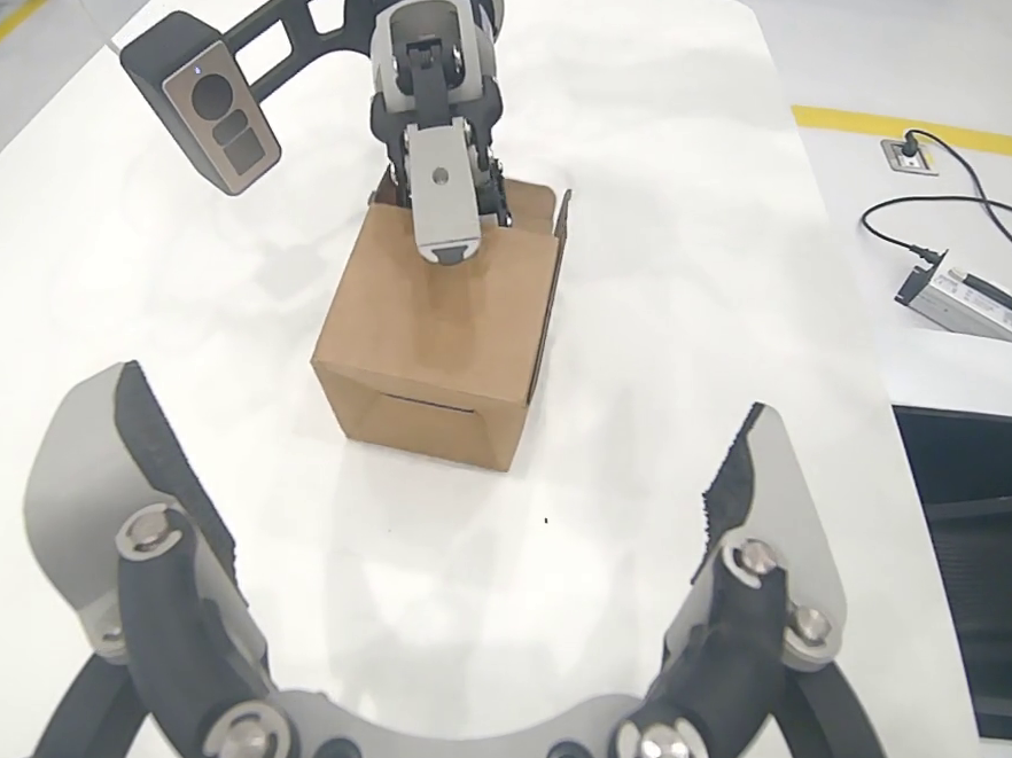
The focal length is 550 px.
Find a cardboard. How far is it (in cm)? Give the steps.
Pixel: (426, 360)
Edge pixels: (338, 288), (545, 334)
Size in the image = √((545 − 338)² + (334 − 288)²) = 212 px
True size ≈ 8.5 cm
Distance from the camera = focal length × true size ÷ size in the image = 550 × 8.5 ÷ 212 = 22.1 cm
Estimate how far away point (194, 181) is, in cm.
37.3
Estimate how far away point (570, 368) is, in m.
0.297
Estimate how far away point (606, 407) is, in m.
0.284
